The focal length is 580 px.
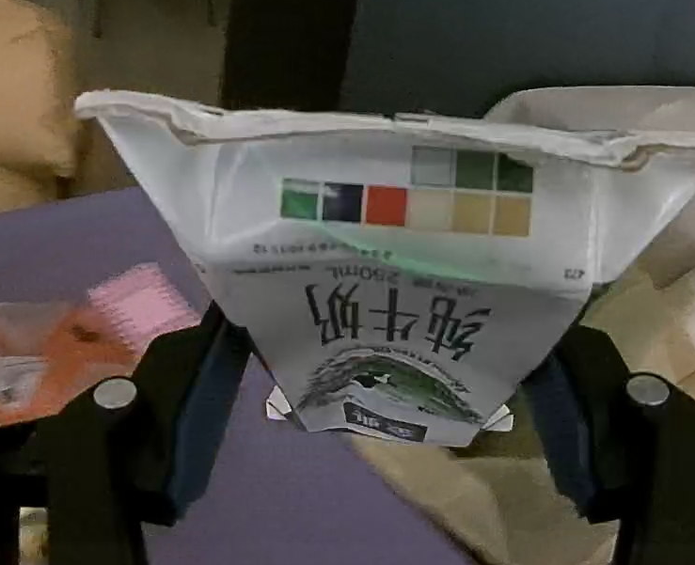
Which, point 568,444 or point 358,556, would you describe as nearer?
point 568,444

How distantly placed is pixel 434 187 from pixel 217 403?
0.053 m

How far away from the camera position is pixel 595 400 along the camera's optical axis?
0.263 feet

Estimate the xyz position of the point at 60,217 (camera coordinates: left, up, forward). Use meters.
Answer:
(0.234, 0.042, 0.429)

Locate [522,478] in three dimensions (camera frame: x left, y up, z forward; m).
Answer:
(-0.103, -0.125, 0.332)

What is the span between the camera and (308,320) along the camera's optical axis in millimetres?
89

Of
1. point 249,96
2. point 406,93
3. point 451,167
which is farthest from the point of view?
point 249,96

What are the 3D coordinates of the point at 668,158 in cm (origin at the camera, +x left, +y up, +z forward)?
(-4.1, 1.4, 6.4)

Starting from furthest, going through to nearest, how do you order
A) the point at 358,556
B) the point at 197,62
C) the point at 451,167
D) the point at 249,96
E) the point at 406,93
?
the point at 197,62
the point at 249,96
the point at 406,93
the point at 358,556
the point at 451,167

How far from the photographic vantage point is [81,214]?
1.433 feet

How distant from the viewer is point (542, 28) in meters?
0.461

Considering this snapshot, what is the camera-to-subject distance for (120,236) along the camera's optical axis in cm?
42.9

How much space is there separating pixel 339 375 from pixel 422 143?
54mm

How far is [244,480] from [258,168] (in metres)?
0.277

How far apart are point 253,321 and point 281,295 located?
0.46 inches

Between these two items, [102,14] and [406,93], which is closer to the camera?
[406,93]

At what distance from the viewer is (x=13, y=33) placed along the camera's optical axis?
17.95 inches

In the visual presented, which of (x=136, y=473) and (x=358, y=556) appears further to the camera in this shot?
(x=358, y=556)

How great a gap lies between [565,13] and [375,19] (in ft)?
0.637

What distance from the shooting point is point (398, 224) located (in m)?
0.070

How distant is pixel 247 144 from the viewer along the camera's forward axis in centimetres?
6.9

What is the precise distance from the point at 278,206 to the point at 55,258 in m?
0.393

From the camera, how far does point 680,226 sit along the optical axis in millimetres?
354
